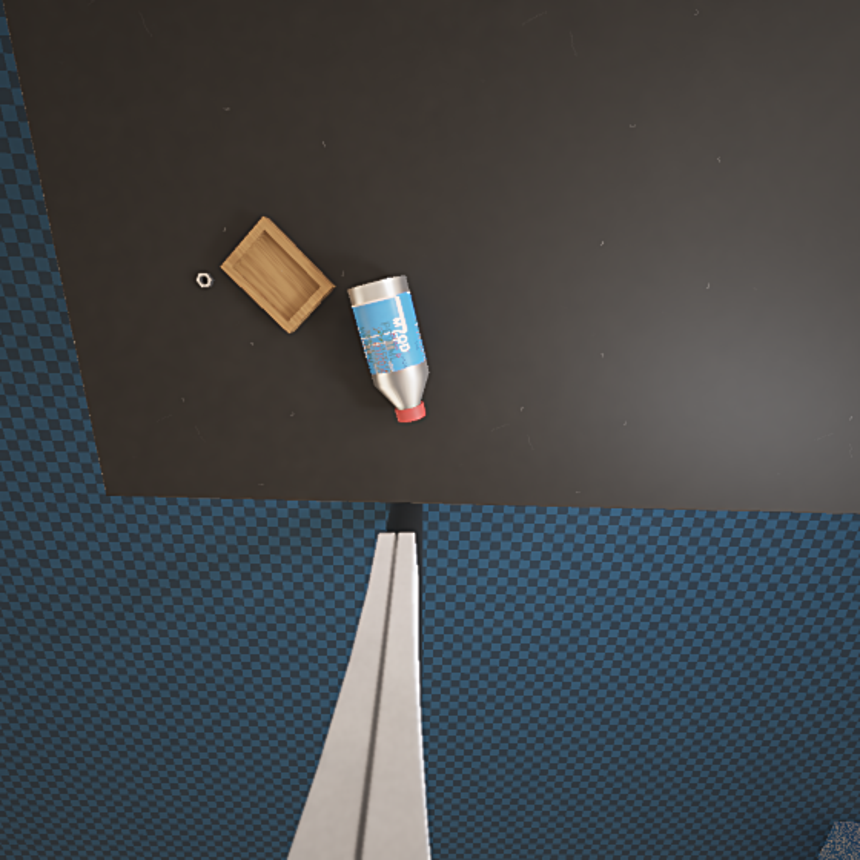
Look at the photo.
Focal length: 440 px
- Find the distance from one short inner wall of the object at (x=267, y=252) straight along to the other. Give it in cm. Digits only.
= 7
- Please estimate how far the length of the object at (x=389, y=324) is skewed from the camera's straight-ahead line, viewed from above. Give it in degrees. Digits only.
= 12
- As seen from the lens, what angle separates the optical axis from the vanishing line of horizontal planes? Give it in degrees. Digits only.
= 72
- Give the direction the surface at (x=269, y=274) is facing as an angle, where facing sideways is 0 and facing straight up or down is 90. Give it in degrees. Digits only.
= 90
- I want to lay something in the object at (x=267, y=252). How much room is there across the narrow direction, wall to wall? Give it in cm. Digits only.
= 5
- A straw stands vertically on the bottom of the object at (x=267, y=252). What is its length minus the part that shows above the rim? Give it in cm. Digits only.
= 1
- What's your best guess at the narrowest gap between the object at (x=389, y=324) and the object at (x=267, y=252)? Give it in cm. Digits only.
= 2
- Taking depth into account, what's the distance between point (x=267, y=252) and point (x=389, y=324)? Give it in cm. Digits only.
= 15
